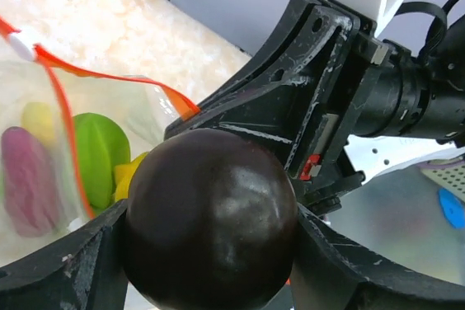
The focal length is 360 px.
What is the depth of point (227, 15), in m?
0.649
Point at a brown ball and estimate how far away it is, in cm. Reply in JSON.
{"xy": [209, 221], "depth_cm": 10.2}
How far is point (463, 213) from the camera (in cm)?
73.2
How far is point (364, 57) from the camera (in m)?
0.184
